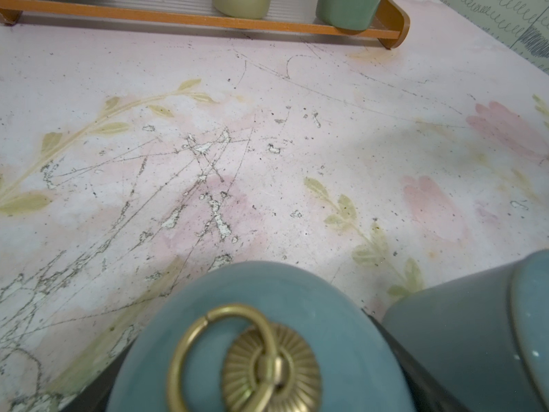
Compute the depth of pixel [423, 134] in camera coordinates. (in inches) 10.8 in
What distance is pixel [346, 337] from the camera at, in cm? 6.4 cm
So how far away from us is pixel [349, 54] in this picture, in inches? 13.0 in
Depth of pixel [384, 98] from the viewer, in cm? 29.4 cm
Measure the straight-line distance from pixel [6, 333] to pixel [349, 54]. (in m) 0.418 m
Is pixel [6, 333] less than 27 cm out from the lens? Yes
